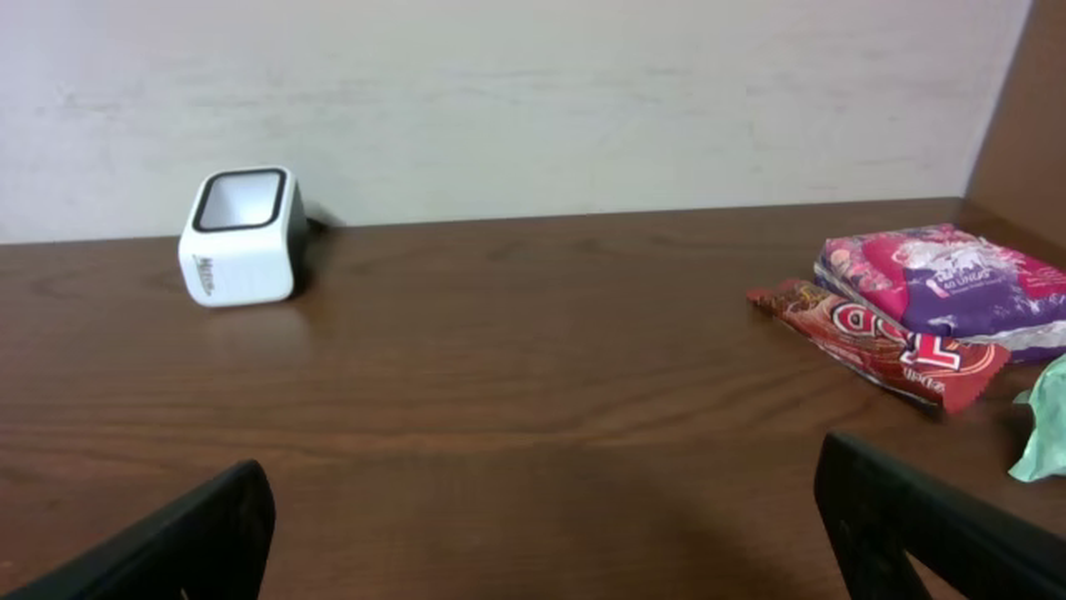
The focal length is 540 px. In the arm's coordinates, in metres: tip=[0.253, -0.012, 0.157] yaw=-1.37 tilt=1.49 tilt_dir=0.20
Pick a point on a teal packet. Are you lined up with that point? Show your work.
Teal packet: at (1038, 459)
Where the gripper would land if lowered vertically: below the picture
Gap right in the picture ~ 0.269 m
Gap up in the picture ~ 0.144 m
Picture right, in the arm's axes = (cos(yaw), sin(yaw)) = (cos(-1.37), sin(-1.37)) = (0.199, -0.980)
Picture up, in the arm's axes = (-sin(yaw), cos(yaw)) = (0.980, 0.199)
Move = gap right * picture right + gap up * picture up = 0.269 * (0.199, -0.980) + 0.144 * (0.980, 0.199) = (0.195, -0.235) m
New position = tip + move = (0.253, -0.012) + (0.195, -0.235) = (0.448, -0.247) m
Distance to move = sqrt(0.195**2 + (-0.235)**2) = 0.305 m
Lined up (within 0.02 m)? 0.305 >= 0.02, so no
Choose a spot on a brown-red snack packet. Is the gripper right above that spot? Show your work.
Brown-red snack packet: at (930, 367)
Where the gripper would land if lowered vertically: below the picture
Gap right in the picture ~ 0.232 m
Gap up in the picture ~ 0.189 m
Picture right, in the arm's axes = (cos(yaw), sin(yaw)) = (cos(-1.37), sin(-1.37)) = (0.199, -0.980)
Picture up, in the arm's axes = (-sin(yaw), cos(yaw)) = (0.980, 0.199)
Move = gap right * picture right + gap up * picture up = 0.232 * (0.199, -0.980) + 0.189 * (0.980, 0.199) = (0.231, -0.190) m
New position = tip + move = (0.253, -0.012) + (0.231, -0.190) = (0.484, -0.202) m
Distance to move = sqrt(0.231**2 + (-0.190)**2) = 0.299 m
Lined up (within 0.02 m)? 0.299 >= 0.02, so no
